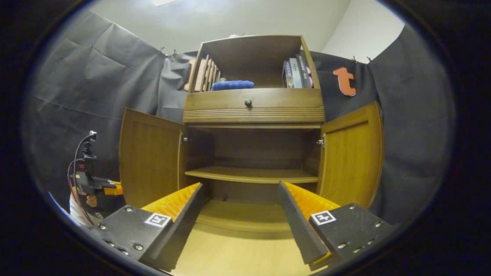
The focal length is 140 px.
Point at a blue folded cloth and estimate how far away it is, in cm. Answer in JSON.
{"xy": [232, 84], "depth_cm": 57.4}
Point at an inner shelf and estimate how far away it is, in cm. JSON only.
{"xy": [250, 174], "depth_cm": 58.0}
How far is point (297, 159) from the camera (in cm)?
77.7
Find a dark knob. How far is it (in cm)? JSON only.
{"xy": [248, 103], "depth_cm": 49.8}
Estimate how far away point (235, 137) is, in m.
0.882
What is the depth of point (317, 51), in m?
2.137
